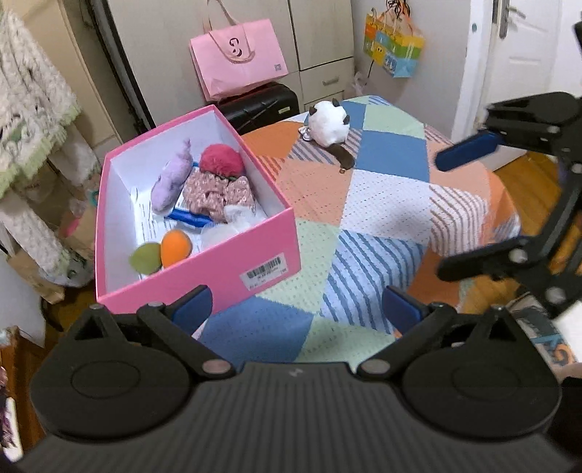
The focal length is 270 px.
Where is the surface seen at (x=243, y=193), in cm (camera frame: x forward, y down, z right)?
(34.9, -4.1, -6.6)

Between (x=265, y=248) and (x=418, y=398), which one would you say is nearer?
(x=418, y=398)

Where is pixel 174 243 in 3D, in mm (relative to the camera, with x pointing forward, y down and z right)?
(322, 24, -152)

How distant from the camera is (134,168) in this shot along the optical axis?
1.312ft

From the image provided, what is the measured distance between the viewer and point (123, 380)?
0.046 m

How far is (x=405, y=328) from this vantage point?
0.109m

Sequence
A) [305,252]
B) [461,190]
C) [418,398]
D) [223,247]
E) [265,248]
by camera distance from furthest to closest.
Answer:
[461,190]
[305,252]
[265,248]
[223,247]
[418,398]

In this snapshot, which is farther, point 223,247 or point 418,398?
point 223,247

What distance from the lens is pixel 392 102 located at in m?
1.175

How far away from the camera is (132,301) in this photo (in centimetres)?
20.9

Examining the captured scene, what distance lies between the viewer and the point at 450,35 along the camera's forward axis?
0.665 m

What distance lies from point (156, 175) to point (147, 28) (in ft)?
2.336

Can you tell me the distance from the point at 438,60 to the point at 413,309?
3.501 ft

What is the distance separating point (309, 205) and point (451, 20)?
0.895 meters

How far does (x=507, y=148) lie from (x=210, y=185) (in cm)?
160.6

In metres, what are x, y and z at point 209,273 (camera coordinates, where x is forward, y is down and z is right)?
(0.235, 0.044, -0.076)

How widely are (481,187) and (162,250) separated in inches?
19.20

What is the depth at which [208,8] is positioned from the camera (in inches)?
28.82

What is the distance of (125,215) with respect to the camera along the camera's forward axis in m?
0.362

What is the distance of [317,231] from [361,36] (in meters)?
1.228

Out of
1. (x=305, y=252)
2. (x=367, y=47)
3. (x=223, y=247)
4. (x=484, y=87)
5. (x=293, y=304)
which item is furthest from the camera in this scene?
(x=367, y=47)

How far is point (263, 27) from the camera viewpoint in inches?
32.28
